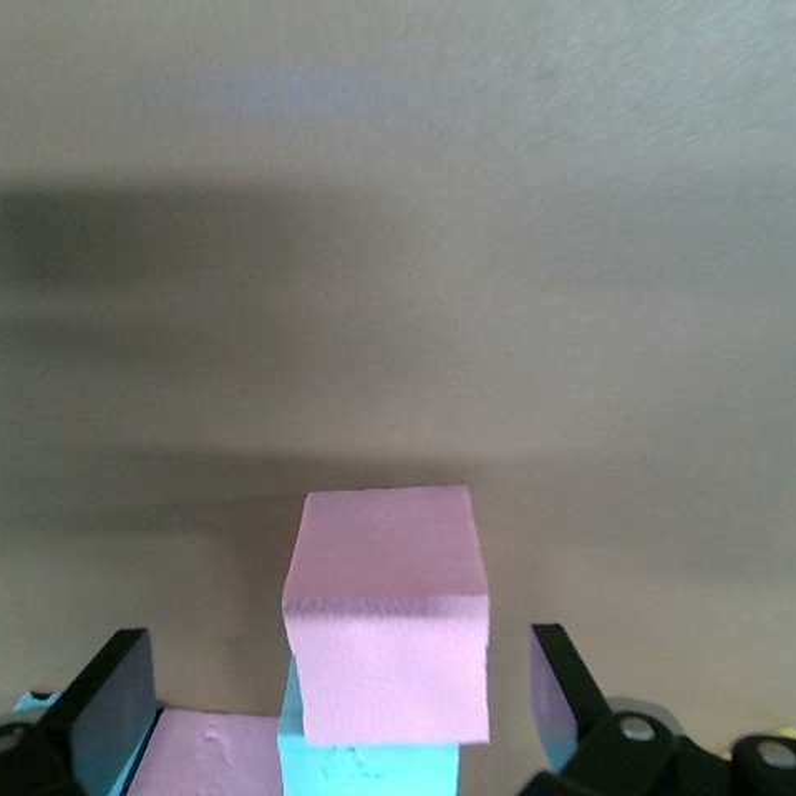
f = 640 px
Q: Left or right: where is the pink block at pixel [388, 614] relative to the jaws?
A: Right.
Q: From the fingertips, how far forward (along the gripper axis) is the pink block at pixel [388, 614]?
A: Approximately 12 millimeters.
